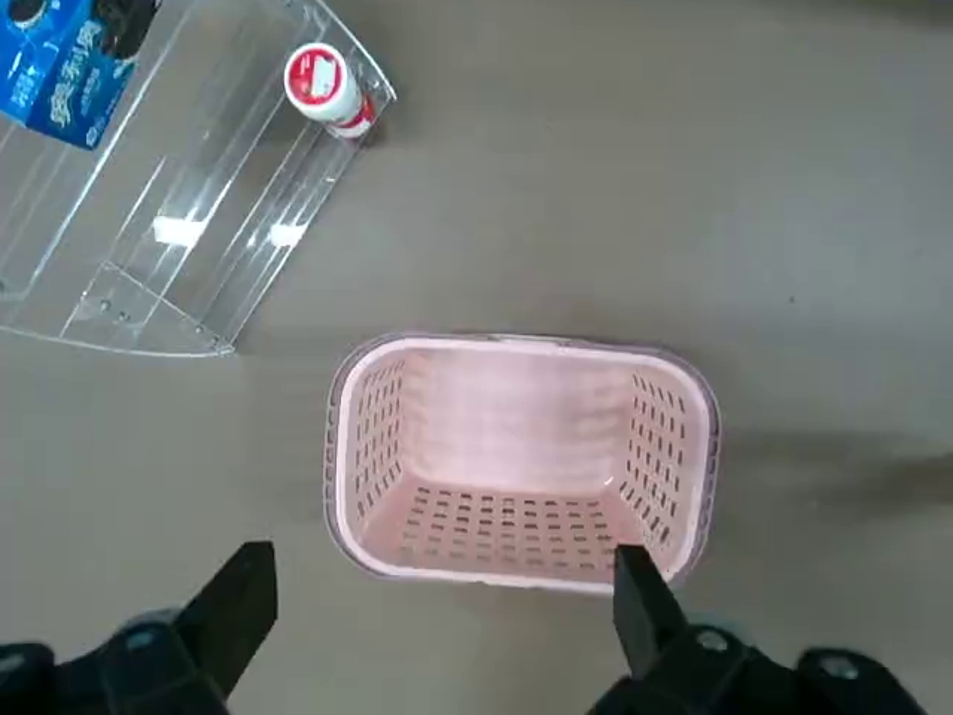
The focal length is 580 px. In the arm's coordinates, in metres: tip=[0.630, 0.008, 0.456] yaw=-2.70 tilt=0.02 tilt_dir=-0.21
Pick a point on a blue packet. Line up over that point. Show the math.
Blue packet: pixel (67, 82)
Spot straight below the gripper: (485, 364)
Error right in the image ≈ -0.248 m
Error up in the image ≈ 0.203 m
Image right, in the arm's axes = (cos(yaw), sin(yaw)) = (cos(-2.70), sin(-2.70)) = (-0.904, -0.427)
Image up, in the arm's axes = (-sin(yaw), cos(yaw)) = (0.427, -0.904)
Move = error right × image right + error up × image up = -0.248 × (-0.904, -0.427) + 0.203 × (0.427, -0.904) = (0.311, -0.078) m
New position = tip + move = (0.630, 0.008) + (0.311, -0.078) = (0.941, -0.070) m
Distance to move = √(0.311² + (-0.078)²) = 0.321 m
Lined up to begin with (within 0.02 m)? 0.321 ≥ 0.02, so no
